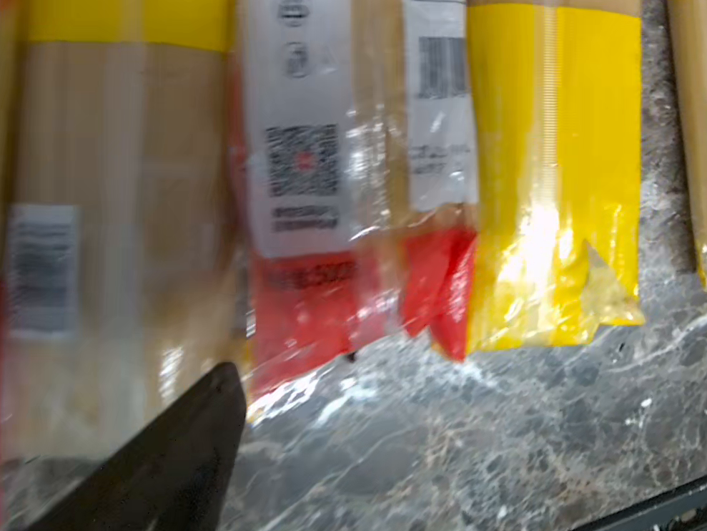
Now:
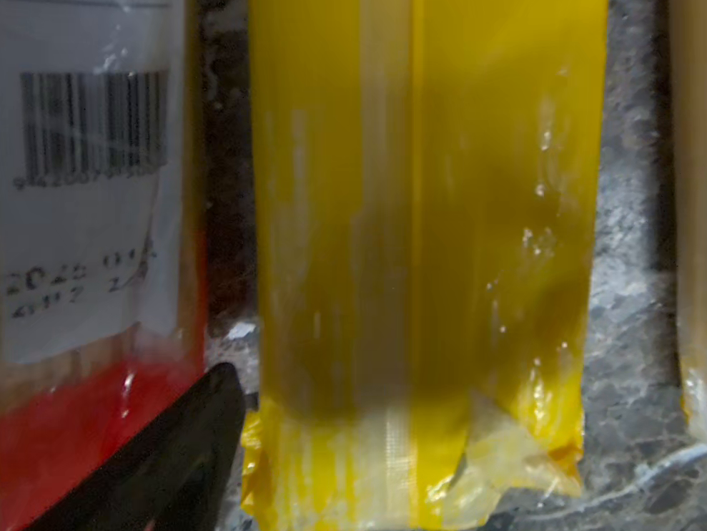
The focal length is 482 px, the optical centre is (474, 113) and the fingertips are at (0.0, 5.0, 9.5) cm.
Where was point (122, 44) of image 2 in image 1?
[455, 21]
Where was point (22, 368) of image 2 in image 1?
[414, 207]
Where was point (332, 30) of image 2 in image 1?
[522, 32]
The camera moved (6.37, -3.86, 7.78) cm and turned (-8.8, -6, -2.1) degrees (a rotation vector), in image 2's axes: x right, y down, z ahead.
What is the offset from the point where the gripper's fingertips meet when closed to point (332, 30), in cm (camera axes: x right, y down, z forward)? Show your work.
Match in image 1: (522, 32)
Lens distortion: small
Corrected for the turn = (522, 32) rotated by (8.8, 6, 2.1) degrees = (581, -46)
Parallax in x = 581 − 332 = 249 px
Pixels from centre = 581 − 474 = 107 px
Depth = (focal length × move right − pixels from centre × move ahead) ÷ parallax = (482 × 6.37 − 107 × 7.78) ÷ 249 = (3070.34 − 832.46) ÷ 249 = 2237.88 ÷ 249 = 9.0 cm
Right of the camera = (x − centre x) × depth ÷ focal length = (332 − 474) × 9.0 ÷ 482 = -2.7 cm
Down from the camera = (y − centre y) × depth ÷ focal length = (30 − 113) × 9.0 ÷ 482 = -1.5 cm
Offset = (right, down, depth) − fingertips = (-2.7, -1.5, 9.0) − (0.0, 5.0, 9.5) = (-2.7, -6.5, -0.5) cm
Is that point where the fingertips would close? no
